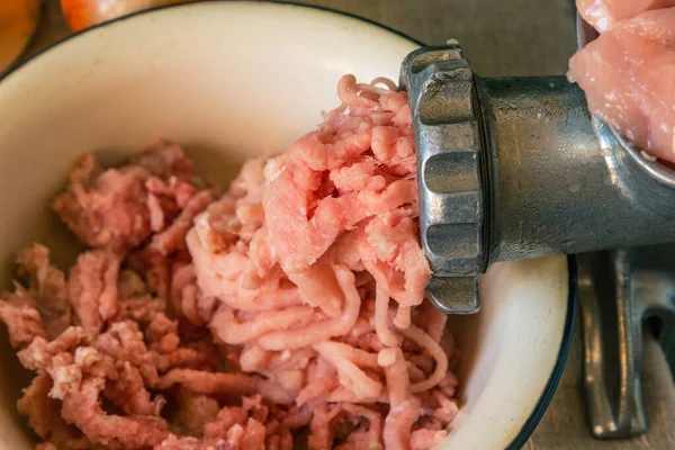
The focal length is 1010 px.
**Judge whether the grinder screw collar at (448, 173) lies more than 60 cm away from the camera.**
No.

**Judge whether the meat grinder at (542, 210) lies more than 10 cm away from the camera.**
Yes.

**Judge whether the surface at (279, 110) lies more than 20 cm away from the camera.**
Yes.

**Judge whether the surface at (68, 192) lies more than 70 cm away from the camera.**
No.

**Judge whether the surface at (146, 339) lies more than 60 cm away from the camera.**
No.

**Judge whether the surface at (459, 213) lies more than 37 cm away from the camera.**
No.

